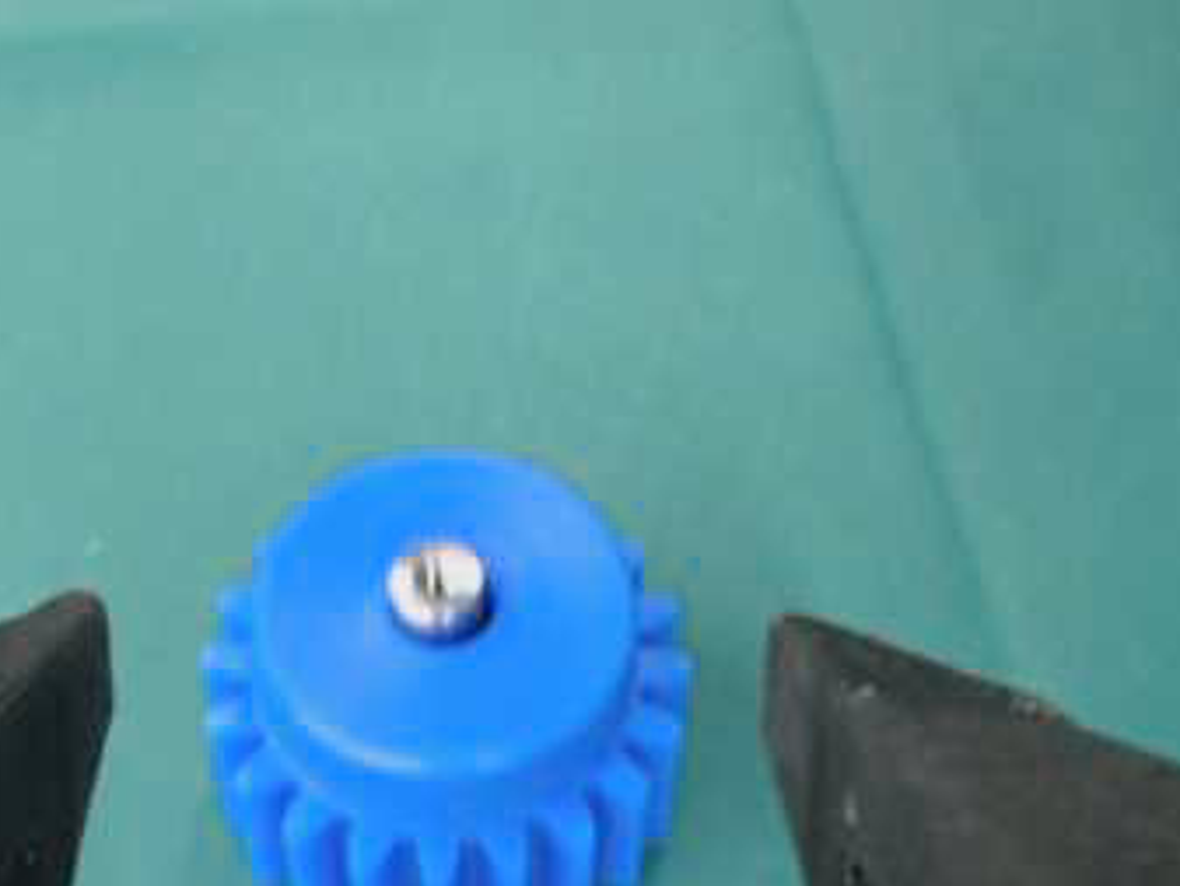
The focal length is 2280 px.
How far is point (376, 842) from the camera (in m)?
0.286
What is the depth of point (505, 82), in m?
0.397
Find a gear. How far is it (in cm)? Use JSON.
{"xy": [449, 670], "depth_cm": 28.2}
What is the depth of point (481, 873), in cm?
29.4
